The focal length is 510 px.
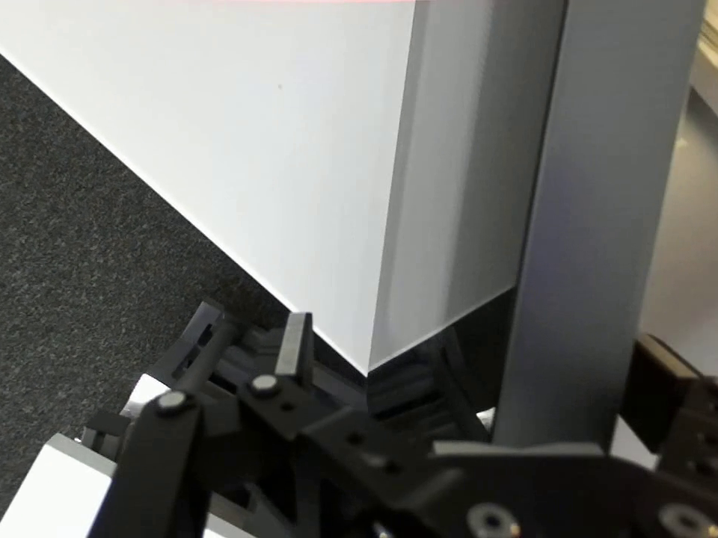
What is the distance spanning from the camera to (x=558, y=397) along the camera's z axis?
0.458ft

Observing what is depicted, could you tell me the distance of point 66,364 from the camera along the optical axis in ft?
4.331

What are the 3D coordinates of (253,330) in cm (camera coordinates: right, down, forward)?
(-25.5, 15.0, 123.6)

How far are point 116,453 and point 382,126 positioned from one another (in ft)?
1.647

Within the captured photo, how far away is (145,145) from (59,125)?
3.562 feet

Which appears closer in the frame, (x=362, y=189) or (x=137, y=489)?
(x=137, y=489)

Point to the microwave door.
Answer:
[588,224]

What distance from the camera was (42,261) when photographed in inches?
50.08

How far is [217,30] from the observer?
1.081ft

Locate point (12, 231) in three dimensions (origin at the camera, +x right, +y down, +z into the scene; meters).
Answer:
(-0.862, -0.094, 1.257)

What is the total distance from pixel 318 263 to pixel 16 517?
1.543ft

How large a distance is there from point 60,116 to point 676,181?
1.305 metres

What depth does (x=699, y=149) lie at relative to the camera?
0.363 meters

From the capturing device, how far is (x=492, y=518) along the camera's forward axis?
2.85 inches

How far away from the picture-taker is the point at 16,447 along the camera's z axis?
53.29 inches

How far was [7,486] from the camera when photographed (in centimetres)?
137.3

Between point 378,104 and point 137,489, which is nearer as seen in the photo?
point 137,489

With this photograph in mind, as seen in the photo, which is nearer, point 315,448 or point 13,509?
point 315,448
